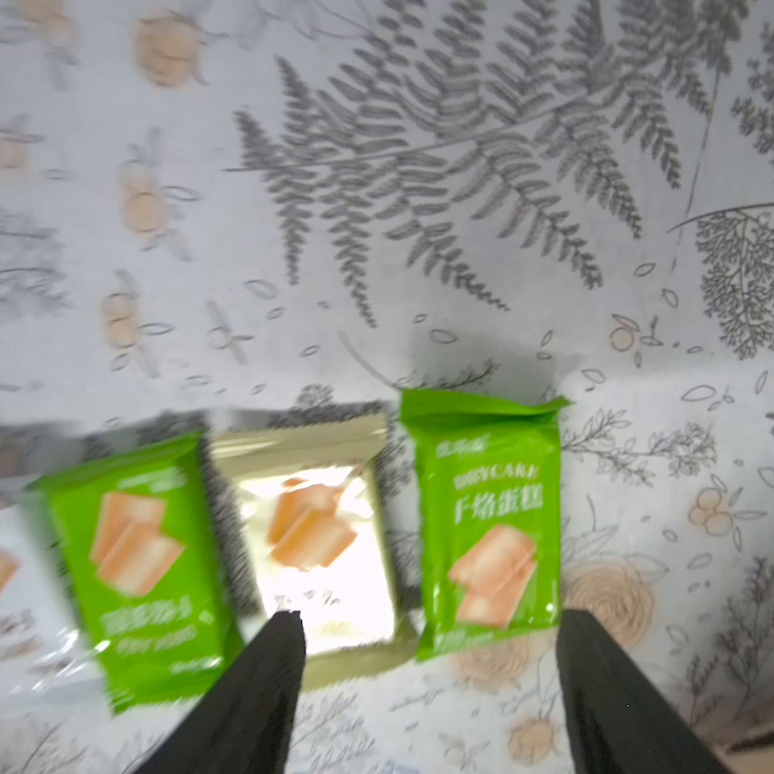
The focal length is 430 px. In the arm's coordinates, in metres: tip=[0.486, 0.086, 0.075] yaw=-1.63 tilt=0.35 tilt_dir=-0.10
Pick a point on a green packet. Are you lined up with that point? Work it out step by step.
Green packet: at (489, 524)
Going straight down, the gripper lands at: (431, 549)
Offset right in the image ≈ 0.018 m
Offset up in the image ≈ 0.007 m
Image right, in the arm's axes = (cos(yaw), sin(yaw)) = (cos(-1.63), sin(-1.63)) = (-0.059, -0.998)
Image up, in the arm's axes = (-sin(yaw), cos(yaw)) = (0.998, -0.059)
Move = offset right × image right + offset up × image up = 0.018 × (-0.059, -0.998) + 0.007 × (0.998, -0.059) = (0.006, -0.018) m
Target = tip + move = (0.486, 0.086) + (0.006, -0.018) = (0.492, 0.068) m
Length of the move = √(0.006² + (-0.018)²) = 0.019 m
Lined up (within 0.02 m)? 0.019 < 0.02, so yes
